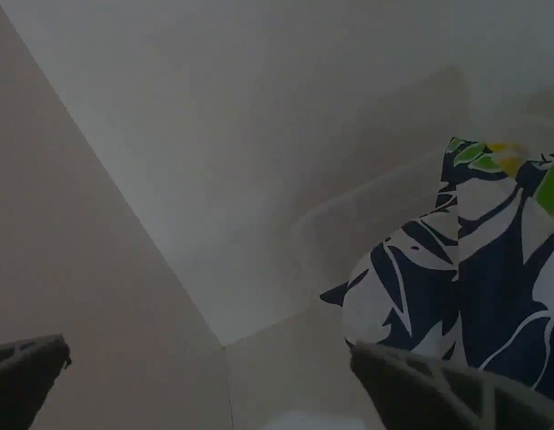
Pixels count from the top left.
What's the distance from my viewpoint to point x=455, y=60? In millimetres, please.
Looks like 596 millimetres.

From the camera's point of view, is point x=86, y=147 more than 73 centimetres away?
No

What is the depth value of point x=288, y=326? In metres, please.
0.697 metres.

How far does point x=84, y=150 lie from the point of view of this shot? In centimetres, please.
It's about 51.6 centimetres away.

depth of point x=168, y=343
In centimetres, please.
Maybe 49.4 centimetres.

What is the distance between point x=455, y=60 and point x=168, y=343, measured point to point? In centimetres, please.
That's roughly 51.7 centimetres.

